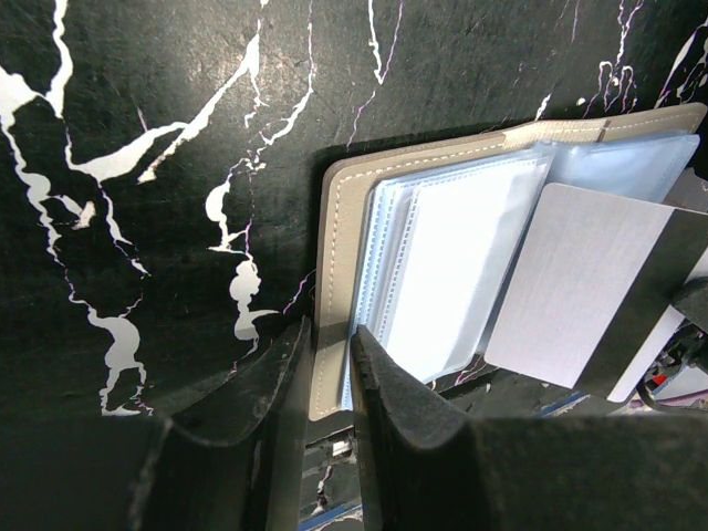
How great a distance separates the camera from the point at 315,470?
0.220m

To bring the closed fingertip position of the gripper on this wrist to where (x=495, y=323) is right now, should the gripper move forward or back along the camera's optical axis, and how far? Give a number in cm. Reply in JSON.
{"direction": "forward", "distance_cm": 4.3}

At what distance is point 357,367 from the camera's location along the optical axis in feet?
0.387

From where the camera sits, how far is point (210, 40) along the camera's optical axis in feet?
0.288

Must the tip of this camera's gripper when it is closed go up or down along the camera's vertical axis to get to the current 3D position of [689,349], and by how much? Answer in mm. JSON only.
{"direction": "down", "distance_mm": 54}

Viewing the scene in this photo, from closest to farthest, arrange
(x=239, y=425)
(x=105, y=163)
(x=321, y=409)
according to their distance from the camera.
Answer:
(x=239, y=425) < (x=105, y=163) < (x=321, y=409)

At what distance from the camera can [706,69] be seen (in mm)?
185

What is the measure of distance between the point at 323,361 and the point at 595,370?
0.101m

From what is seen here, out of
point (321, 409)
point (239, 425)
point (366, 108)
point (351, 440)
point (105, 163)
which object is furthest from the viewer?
point (351, 440)

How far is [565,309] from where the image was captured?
17.1 centimetres

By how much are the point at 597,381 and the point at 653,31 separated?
12.0cm

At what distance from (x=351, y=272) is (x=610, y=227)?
83mm

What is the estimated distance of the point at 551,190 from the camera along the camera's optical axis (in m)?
0.154

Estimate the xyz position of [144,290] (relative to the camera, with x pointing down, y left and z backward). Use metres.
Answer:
(0.006, 0.050, -0.111)

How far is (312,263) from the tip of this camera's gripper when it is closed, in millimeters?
24

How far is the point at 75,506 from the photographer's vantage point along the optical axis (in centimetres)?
2.9

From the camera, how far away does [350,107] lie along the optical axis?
0.112 metres

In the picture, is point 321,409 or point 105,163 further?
point 321,409

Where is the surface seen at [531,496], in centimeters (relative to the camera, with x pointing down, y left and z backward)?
(1.5, -1.1, -3.1)

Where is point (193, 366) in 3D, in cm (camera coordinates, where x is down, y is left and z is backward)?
(2.9, 4.6, -13.3)

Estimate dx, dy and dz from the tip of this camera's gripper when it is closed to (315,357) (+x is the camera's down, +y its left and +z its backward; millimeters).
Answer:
(11, 4, -4)

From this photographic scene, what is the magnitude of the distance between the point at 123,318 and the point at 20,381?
0.089 ft

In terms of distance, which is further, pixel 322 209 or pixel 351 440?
pixel 351 440

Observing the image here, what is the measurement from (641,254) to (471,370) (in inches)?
4.10

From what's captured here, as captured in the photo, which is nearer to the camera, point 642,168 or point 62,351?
point 62,351

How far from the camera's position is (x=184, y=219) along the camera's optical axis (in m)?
0.106

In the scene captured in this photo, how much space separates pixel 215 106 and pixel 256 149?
14 millimetres
